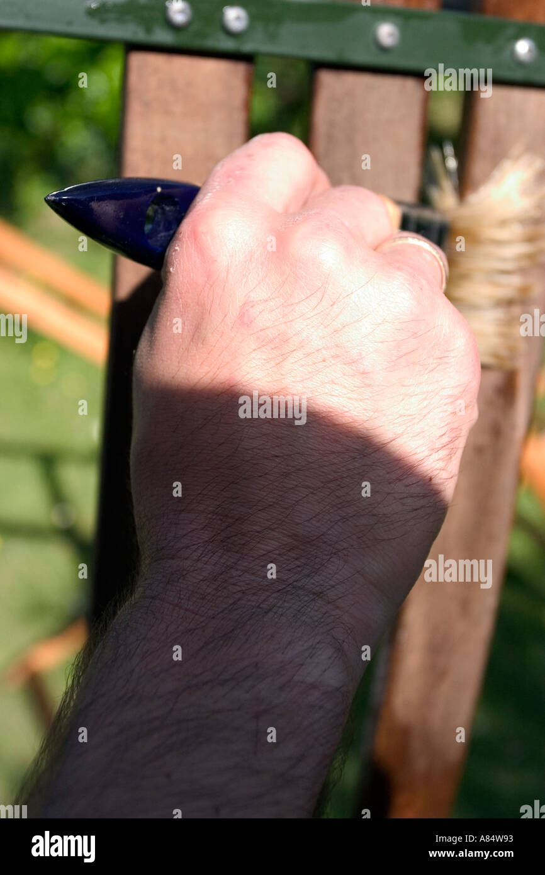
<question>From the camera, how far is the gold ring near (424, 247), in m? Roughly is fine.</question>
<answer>0.35</answer>
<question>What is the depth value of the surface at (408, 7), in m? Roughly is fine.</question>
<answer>0.41</answer>
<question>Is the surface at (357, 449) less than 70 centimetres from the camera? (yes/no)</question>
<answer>yes</answer>
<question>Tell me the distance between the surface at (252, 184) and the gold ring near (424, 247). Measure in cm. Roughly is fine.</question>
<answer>5</answer>
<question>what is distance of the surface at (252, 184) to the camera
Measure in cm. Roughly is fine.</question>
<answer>34</answer>
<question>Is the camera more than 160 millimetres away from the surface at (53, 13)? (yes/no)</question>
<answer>yes</answer>
